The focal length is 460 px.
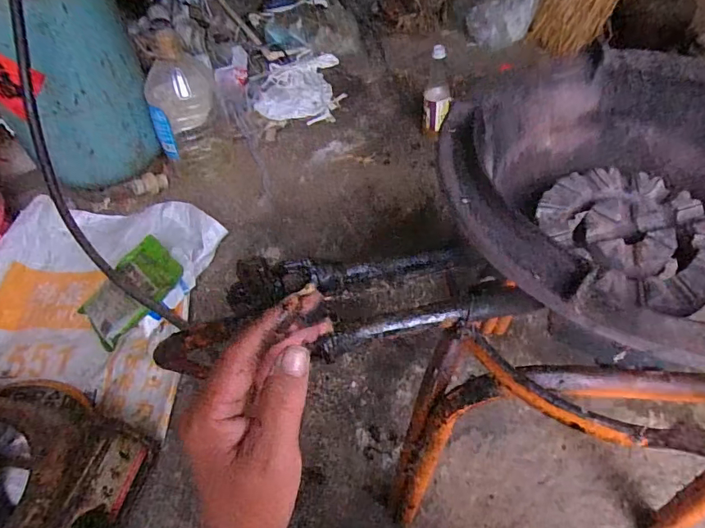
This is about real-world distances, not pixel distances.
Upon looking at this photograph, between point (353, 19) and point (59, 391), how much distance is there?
1.599 meters

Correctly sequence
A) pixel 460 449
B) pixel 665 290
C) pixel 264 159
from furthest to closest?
pixel 264 159 → pixel 460 449 → pixel 665 290

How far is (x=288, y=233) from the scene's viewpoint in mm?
1087

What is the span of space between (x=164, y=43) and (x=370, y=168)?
0.546 m

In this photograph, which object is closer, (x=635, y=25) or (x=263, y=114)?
(x=263, y=114)

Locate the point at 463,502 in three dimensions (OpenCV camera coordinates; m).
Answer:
(0.168, 0.361, 0.697)

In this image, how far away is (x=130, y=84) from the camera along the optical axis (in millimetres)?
1038

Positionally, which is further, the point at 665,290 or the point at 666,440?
the point at 665,290

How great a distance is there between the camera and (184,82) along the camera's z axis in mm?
1036

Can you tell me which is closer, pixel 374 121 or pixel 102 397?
pixel 102 397

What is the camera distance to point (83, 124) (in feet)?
3.343

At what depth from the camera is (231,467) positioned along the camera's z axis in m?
0.222

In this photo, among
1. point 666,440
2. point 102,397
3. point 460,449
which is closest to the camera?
point 666,440

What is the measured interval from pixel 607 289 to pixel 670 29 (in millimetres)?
1627

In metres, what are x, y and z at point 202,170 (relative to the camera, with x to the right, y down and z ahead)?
(-0.404, -0.254, 1.248)

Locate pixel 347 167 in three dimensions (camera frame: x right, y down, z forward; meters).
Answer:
(-0.012, -0.255, 1.221)

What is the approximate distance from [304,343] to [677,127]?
15.59 inches

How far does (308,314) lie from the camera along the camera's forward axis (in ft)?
0.862

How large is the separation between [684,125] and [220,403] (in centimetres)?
45.7

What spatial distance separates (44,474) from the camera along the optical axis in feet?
2.153

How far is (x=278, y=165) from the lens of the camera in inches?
49.73

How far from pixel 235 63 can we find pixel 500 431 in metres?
1.369

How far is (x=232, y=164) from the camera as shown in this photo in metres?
1.269
